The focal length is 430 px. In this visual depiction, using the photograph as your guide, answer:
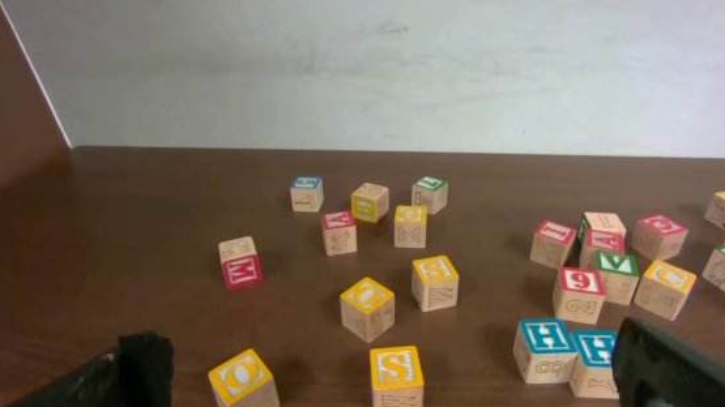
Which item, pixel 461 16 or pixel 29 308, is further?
pixel 461 16

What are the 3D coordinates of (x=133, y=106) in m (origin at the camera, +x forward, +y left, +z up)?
(0.660, 0.350, 0.149)

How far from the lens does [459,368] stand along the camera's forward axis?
296mm

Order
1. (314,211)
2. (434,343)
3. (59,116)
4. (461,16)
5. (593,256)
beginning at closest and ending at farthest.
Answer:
1. (434,343)
2. (593,256)
3. (314,211)
4. (461,16)
5. (59,116)

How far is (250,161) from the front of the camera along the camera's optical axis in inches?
24.62

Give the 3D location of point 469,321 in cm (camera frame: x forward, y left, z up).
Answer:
(33.4, -8.5, -9.4)

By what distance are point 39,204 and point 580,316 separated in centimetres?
61.7

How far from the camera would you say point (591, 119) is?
57.3 centimetres

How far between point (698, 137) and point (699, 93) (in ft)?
0.21

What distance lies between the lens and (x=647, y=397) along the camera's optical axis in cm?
7.8

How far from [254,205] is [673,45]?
0.56m

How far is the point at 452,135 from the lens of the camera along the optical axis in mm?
612

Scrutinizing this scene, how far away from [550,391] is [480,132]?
1.321 ft

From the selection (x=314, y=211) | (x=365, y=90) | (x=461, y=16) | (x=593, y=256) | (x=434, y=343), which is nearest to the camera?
(x=434, y=343)

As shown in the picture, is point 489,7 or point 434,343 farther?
point 489,7

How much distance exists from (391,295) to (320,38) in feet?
1.28

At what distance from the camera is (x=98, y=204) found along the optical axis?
532 mm

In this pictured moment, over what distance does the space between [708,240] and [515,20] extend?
33.2 centimetres

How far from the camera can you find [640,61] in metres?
0.53

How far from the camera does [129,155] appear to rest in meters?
0.66

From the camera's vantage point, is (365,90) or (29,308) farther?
(365,90)

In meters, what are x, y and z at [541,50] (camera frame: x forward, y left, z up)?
(0.538, -0.232, 0.199)

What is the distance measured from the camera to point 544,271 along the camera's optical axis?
0.38 metres
